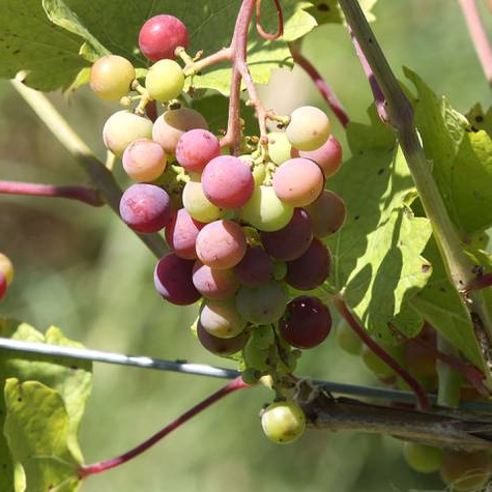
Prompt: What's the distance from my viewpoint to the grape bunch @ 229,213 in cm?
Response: 48.2 cm.

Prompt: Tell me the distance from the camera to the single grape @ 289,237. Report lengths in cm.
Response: 47.9 cm.

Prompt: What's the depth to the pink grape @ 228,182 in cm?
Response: 45.8 cm.

